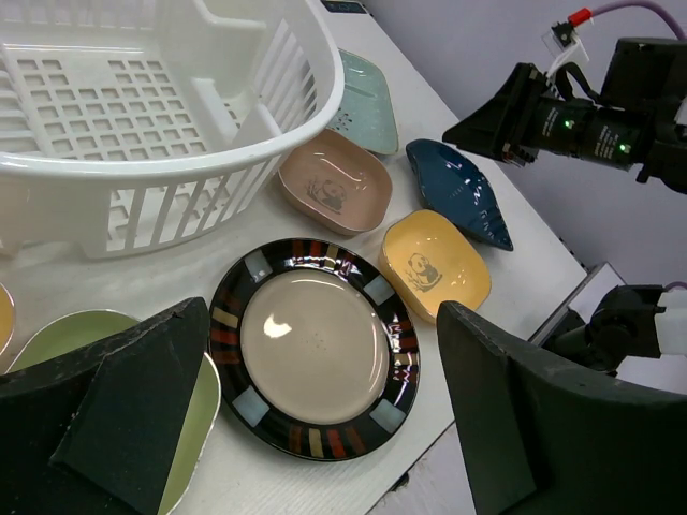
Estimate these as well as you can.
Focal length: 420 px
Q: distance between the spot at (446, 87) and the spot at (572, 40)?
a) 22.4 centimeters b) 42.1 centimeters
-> b)
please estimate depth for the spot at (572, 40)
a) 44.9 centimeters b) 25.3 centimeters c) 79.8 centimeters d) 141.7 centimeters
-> a)
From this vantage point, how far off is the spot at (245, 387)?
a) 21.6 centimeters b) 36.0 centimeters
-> b)
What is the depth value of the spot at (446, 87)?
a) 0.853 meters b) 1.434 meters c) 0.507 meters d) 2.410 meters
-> a)
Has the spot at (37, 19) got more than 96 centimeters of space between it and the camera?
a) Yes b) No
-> b)
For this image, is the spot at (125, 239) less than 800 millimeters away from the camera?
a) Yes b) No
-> a)
